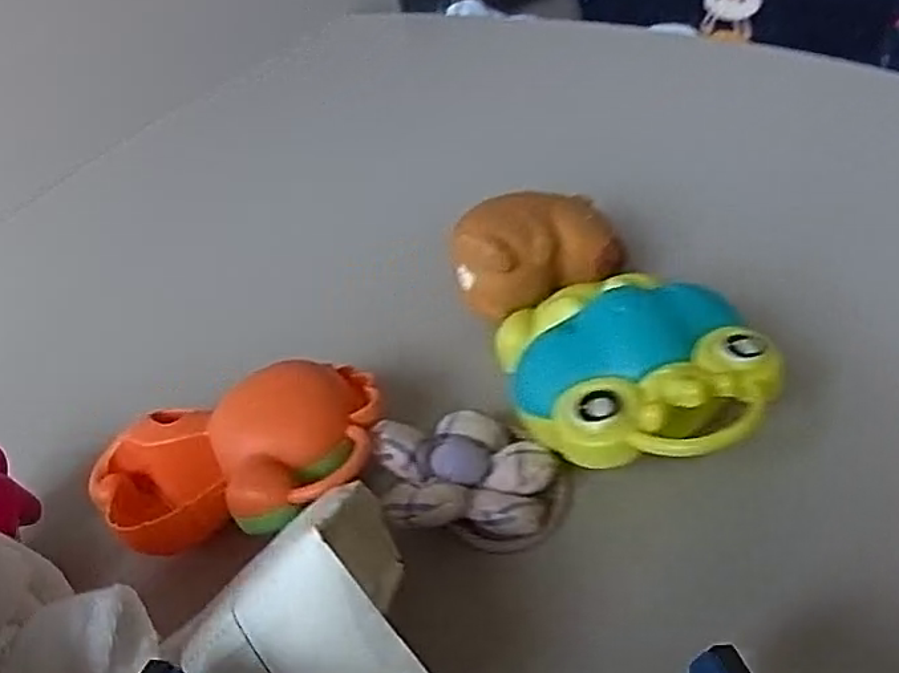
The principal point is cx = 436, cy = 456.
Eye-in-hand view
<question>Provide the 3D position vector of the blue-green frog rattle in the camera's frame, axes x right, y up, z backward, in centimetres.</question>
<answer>(4.0, 1.9, -16.1)</answer>
